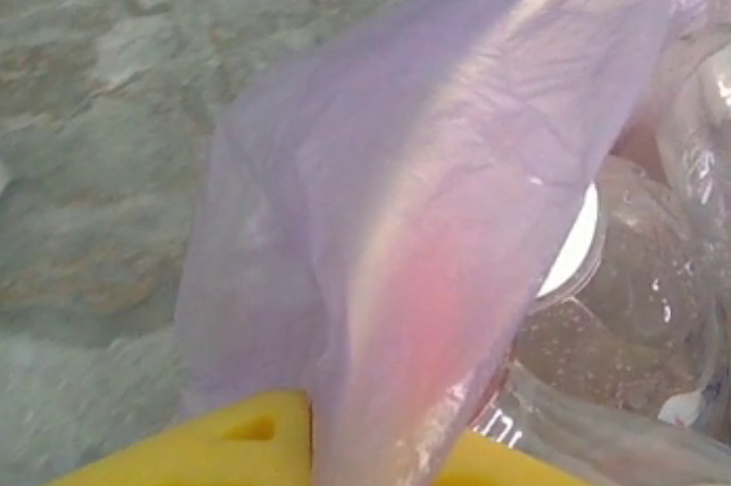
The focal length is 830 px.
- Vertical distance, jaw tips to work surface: 29.0 cm
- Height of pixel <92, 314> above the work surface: 0.0 cm
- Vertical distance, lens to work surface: 38.4 cm
